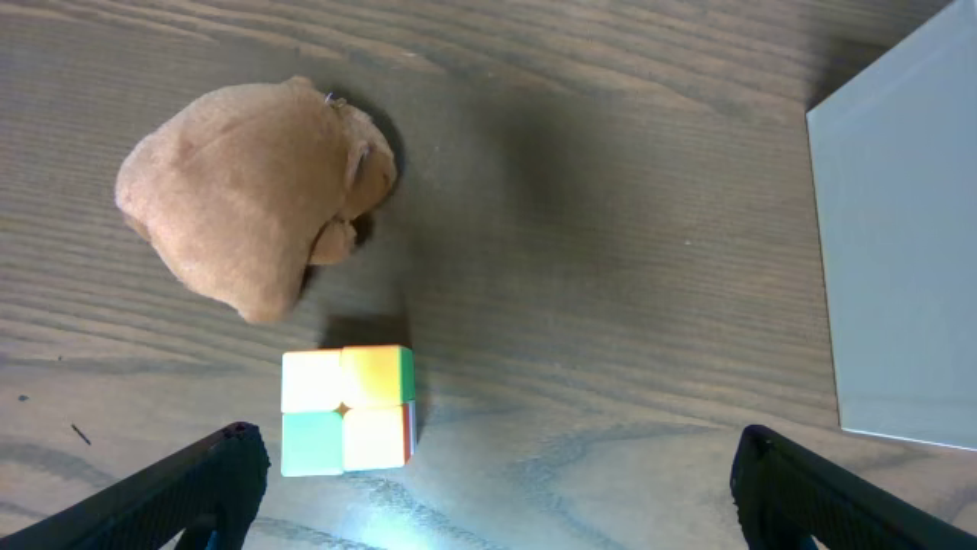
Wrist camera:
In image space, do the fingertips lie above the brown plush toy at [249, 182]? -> no
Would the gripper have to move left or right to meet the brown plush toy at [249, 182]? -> left
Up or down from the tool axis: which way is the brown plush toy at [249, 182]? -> up
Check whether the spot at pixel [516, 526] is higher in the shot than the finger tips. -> no
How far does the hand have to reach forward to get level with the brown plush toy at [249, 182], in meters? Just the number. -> 0.112
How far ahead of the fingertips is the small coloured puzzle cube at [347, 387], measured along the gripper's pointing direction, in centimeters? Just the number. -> 9.1
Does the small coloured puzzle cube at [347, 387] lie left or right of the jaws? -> left
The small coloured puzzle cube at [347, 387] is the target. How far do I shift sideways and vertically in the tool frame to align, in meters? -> left: 0.059, then down: 0.058
